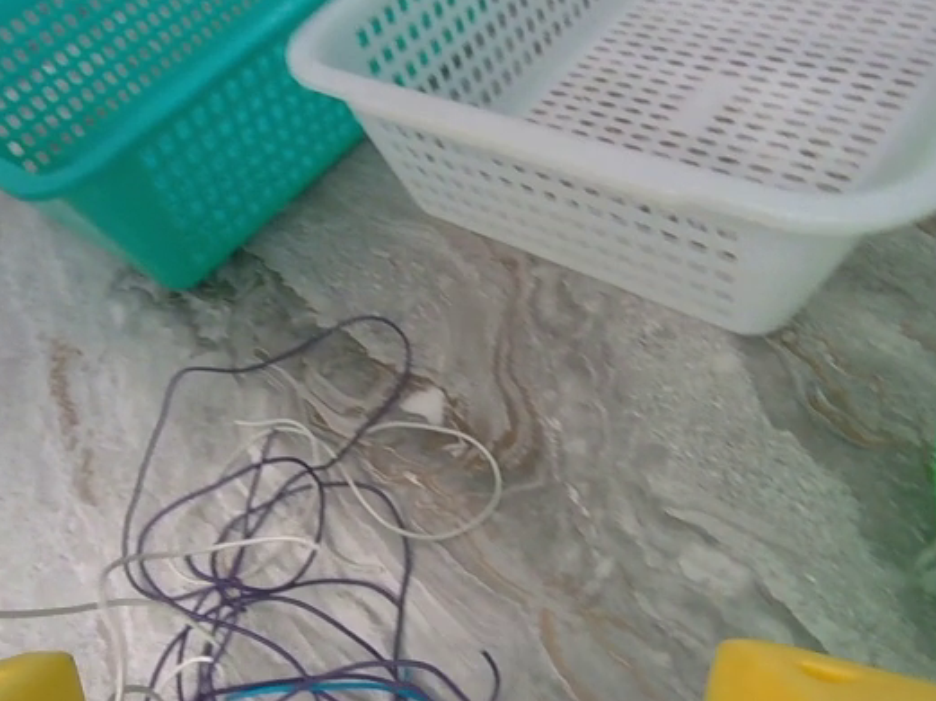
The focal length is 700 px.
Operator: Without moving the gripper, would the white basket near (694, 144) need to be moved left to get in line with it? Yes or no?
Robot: yes
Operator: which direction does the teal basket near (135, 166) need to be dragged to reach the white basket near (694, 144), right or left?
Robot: right
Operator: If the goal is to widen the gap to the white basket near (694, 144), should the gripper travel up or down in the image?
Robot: down
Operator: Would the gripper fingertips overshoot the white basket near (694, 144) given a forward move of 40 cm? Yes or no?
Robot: yes
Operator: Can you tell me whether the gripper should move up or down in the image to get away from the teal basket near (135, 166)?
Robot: down
